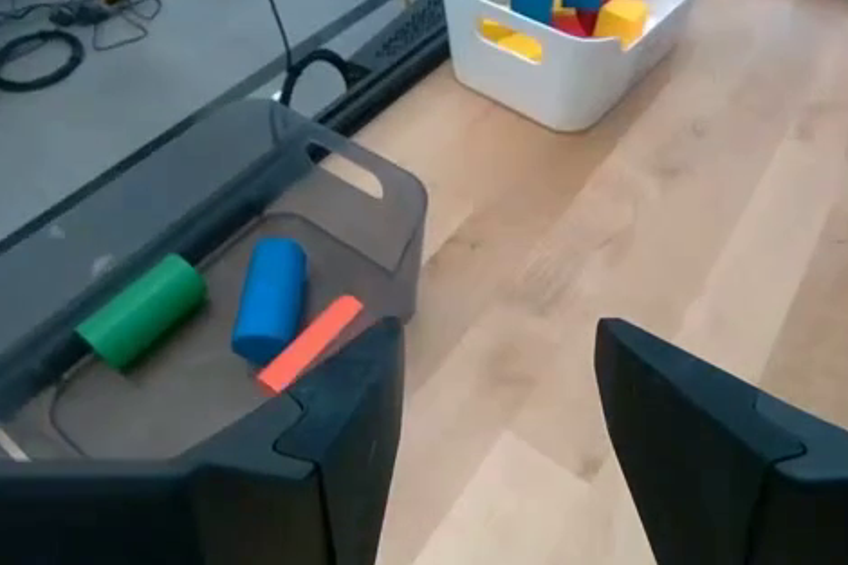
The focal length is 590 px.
Would you say the green cylinder is wider than 1 cm? Yes
depth from camera for the green cylinder
In cm, please. Roughly is fine. Tell me briefly. Roughly 30 cm from the viewpoint.
